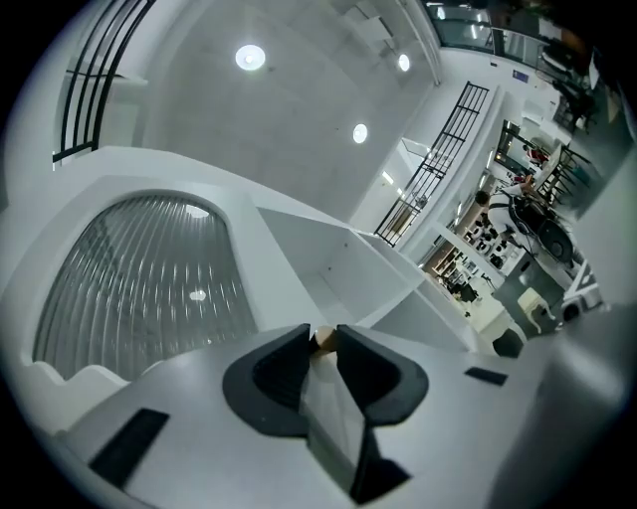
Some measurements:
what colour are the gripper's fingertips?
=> The fingertips are black.
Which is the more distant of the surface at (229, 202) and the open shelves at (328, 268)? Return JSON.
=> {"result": "open shelves at (328, 268)"}
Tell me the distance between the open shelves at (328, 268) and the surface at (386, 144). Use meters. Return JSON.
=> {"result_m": 6.04}
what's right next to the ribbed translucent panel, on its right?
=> white open cubbies
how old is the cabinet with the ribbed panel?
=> can't tell from the photo
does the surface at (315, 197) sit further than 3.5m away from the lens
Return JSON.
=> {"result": true}
